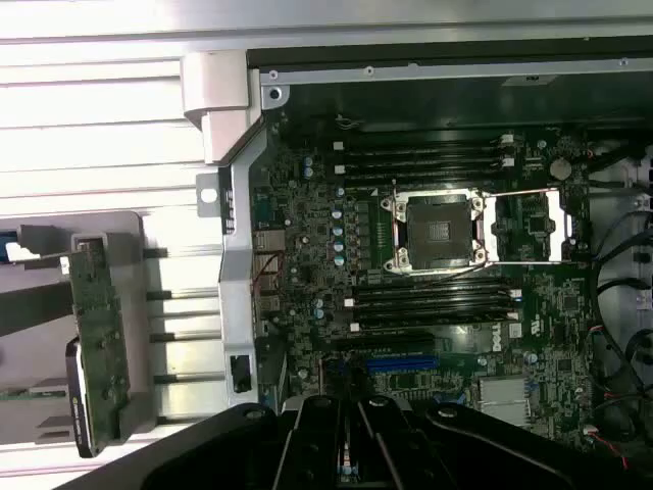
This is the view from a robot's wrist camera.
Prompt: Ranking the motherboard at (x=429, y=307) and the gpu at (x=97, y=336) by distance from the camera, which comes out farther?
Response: motherboard

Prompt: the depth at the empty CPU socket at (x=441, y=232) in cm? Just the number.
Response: 35.9

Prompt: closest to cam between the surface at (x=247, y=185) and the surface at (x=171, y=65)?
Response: surface at (x=247, y=185)

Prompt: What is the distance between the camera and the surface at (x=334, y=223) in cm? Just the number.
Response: 35.8

